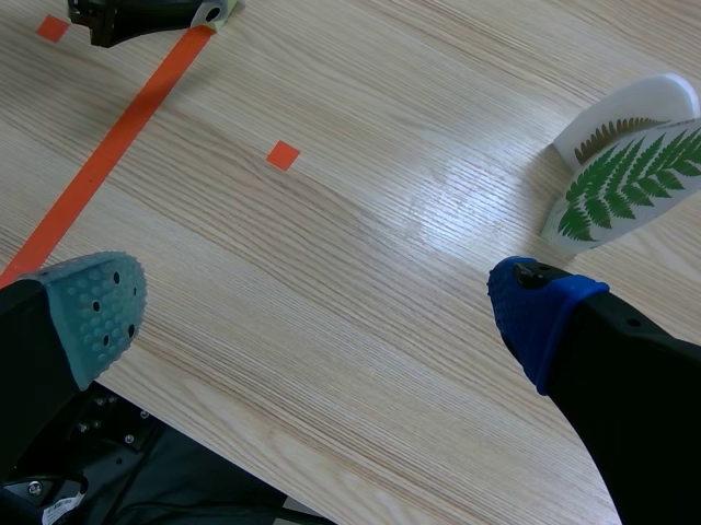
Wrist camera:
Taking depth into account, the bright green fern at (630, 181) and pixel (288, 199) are 228 millimeters apart.
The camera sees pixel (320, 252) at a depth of 323 millimeters.
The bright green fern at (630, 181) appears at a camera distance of 250 millimeters.
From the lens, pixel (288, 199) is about 330 millimeters away.
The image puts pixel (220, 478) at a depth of 485 millimeters.
